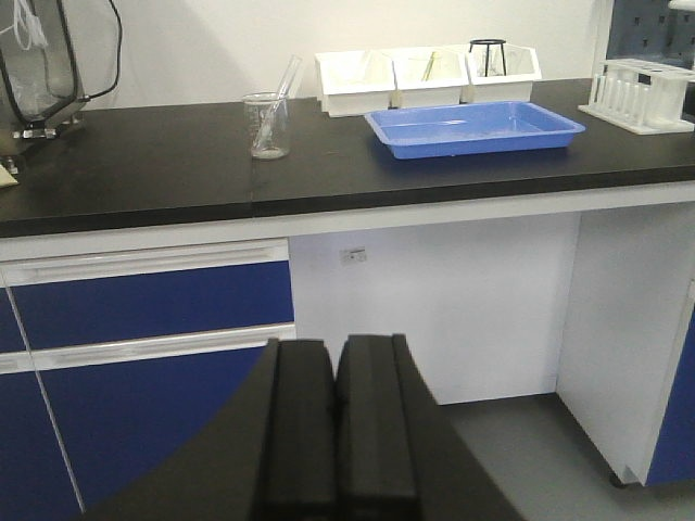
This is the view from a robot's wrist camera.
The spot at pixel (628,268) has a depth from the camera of 41.8 in.
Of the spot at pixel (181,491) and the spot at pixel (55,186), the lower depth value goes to the spot at pixel (181,491).
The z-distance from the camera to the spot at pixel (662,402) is 39.6 in.
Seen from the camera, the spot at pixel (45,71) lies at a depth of 41.9 in.
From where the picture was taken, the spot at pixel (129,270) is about 30.0 in away.
